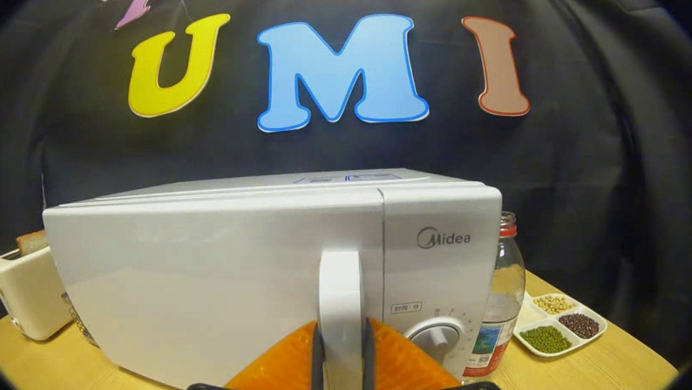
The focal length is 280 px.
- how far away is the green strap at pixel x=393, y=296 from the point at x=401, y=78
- not in the image
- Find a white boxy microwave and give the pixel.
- x=233, y=279
